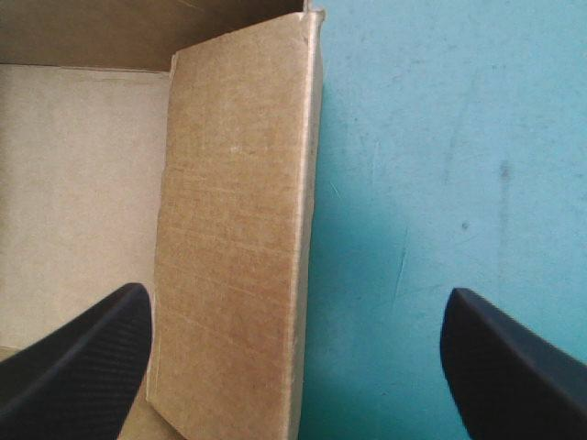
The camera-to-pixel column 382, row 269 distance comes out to 26.3cm.
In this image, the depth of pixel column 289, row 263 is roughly 16.2cm.
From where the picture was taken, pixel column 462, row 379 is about 10.9cm away.
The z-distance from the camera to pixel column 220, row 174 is 19.3cm.
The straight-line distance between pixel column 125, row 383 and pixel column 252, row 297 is 7.3cm.
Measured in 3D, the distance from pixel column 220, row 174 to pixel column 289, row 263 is 5.4cm.
